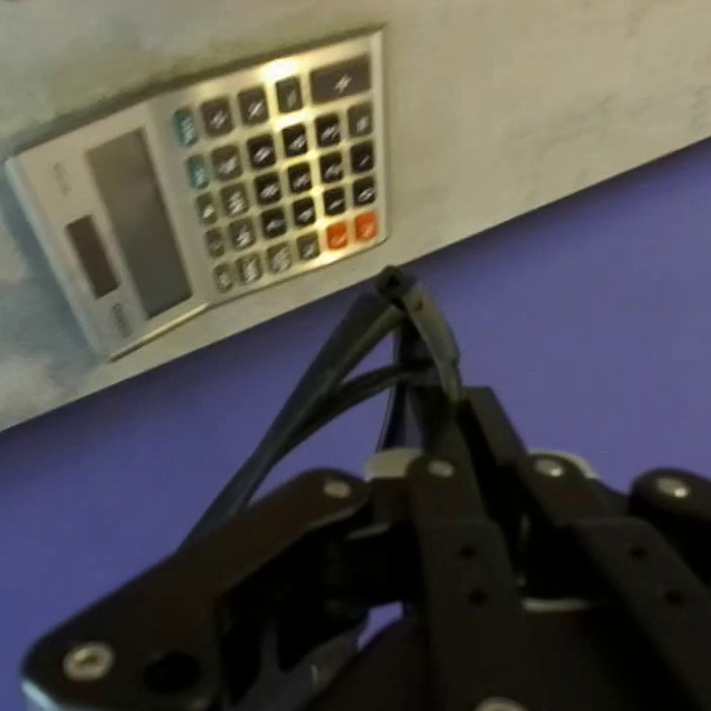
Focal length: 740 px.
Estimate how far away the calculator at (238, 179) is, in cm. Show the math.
Real size ≈ 14.4 cm
Edges: (49, 259), (383, 118)
Size in the image = √((383 - 49)² + (259 - 118)²) = 363 px
Depth = focal length × real size / size in the image = 740 × 14.4 / 363 = 29.4 cm
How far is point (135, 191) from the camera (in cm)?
27.7
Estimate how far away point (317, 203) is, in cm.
31.8
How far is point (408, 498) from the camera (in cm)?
11.9
